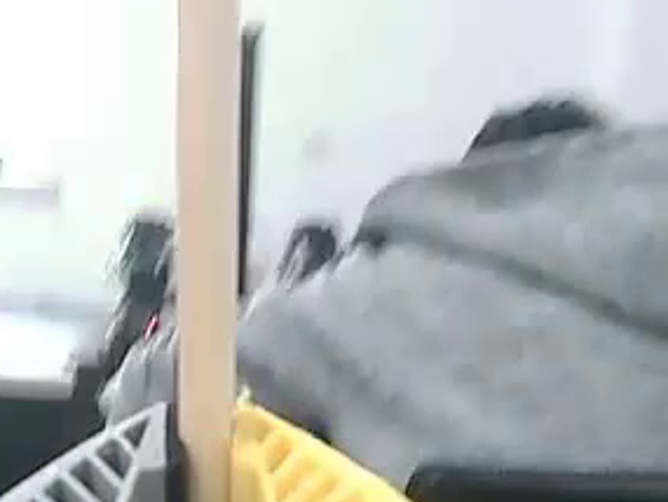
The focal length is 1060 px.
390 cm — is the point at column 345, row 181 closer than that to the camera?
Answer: Yes
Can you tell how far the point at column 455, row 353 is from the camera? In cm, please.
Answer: I'd say 88.3 cm.
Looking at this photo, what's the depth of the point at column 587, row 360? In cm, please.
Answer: Approximately 85.8 cm.
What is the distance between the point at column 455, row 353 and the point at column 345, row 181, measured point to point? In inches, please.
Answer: 59.0 in or so.
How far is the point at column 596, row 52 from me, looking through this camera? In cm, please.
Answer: The camera is 231.2 cm from the point at column 596, row 52.
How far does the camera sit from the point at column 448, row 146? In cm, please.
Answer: Approximately 235.0 cm.
